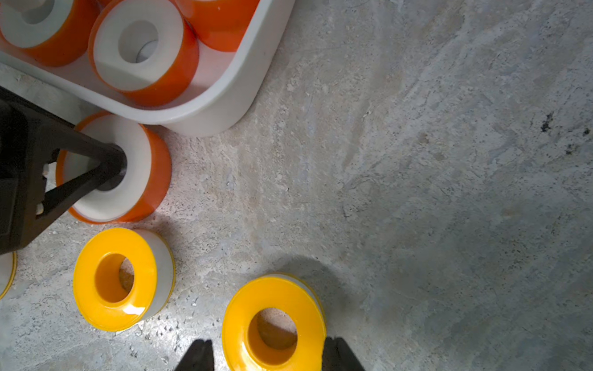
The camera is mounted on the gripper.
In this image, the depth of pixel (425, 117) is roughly 0.197 m.
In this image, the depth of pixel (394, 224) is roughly 0.189 m.
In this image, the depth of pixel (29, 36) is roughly 0.197 m.
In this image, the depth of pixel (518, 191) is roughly 0.188 m.
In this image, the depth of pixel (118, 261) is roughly 0.188 m.
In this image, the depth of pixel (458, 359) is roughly 0.177 m.
